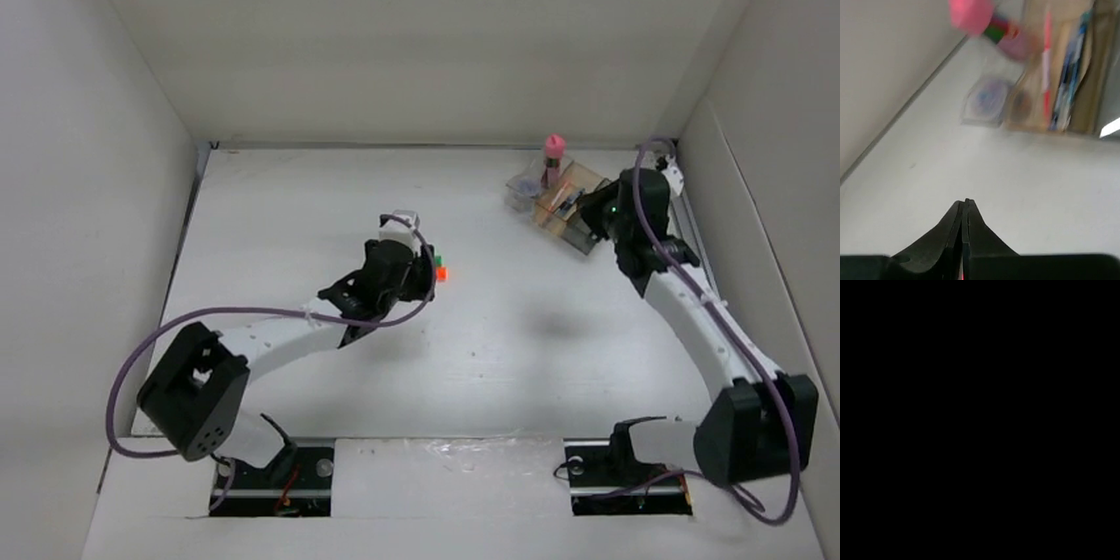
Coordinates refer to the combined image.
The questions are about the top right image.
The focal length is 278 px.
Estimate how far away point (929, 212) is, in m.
0.507
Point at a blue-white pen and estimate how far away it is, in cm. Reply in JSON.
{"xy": [1075, 64], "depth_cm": 32.8}
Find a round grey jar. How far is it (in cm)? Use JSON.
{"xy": [988, 98], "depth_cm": 35.7}
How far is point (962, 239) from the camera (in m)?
0.092
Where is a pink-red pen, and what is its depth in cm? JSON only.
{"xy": [1047, 63], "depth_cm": 33.6}
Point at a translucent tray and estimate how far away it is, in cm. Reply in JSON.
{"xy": [1079, 130], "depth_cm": 32.4}
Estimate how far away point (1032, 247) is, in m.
0.364
